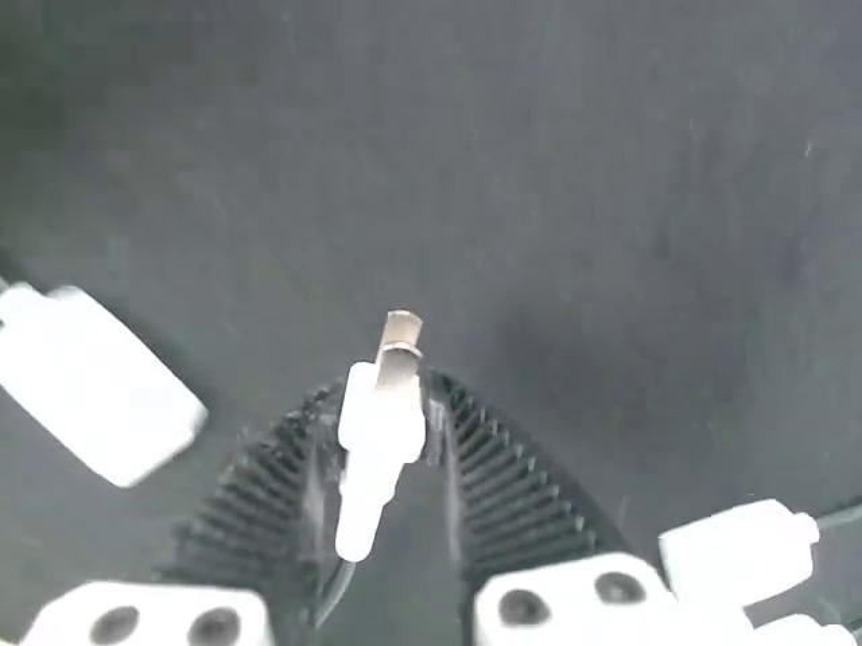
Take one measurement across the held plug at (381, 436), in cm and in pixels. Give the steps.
Real size: about 1.6 cm
Edge pixels: (338, 435), (424, 437)
Size in pixels = sqrt((424 - 338)^2 + (437 - 435)^2) = 86 px
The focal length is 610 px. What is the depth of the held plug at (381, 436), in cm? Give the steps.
Distance = focal length * real size / size in pixels = 610 * 1.6 / 86 = 11.3 cm
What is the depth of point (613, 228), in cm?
20.1
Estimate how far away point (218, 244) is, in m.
0.182
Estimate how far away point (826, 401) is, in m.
0.236
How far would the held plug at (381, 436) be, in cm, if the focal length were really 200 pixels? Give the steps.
Distance = focal length * real size / size in pixels = 200 * 1.6 / 86 = 3.7 cm
